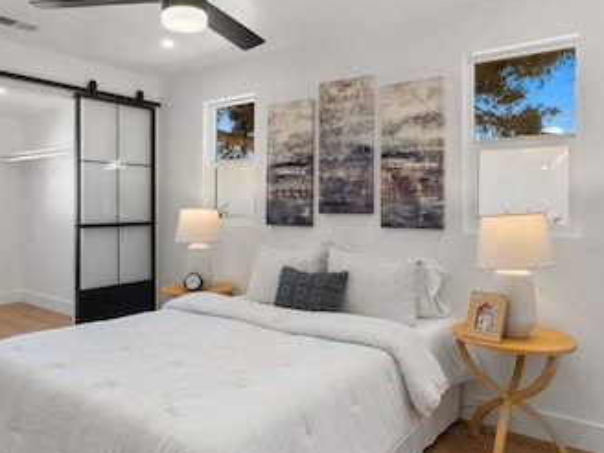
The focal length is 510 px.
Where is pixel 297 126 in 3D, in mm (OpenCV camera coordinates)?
(-40, -789, 3997)

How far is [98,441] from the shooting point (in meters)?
1.69

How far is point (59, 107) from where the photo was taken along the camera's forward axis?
5962mm

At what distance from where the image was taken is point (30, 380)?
6.57ft

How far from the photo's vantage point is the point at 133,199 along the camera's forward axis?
4.81 m

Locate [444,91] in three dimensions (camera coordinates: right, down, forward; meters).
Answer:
(0.92, -0.88, 3.32)

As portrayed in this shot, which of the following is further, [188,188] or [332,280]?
[188,188]

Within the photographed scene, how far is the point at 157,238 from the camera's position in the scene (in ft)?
16.5

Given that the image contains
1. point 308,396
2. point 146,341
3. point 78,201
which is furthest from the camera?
point 78,201

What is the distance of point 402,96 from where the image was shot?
11.4 ft

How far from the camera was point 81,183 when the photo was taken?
14.2 feet

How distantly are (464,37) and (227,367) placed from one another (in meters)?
2.49

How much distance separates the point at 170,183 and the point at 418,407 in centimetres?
337

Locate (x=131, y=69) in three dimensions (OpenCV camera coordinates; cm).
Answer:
(-159, -146, 469)

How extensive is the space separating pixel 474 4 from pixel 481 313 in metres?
1.92

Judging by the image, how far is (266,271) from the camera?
3.67 metres

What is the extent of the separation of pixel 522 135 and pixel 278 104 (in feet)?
6.16

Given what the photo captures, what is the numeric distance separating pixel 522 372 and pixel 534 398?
0.94 ft

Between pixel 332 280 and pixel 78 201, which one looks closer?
pixel 332 280

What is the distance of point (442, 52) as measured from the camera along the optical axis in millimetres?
3334

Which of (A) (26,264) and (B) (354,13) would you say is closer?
(B) (354,13)

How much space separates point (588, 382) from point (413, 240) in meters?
1.28

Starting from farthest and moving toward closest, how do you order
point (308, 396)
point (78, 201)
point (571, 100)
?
point (78, 201) → point (571, 100) → point (308, 396)
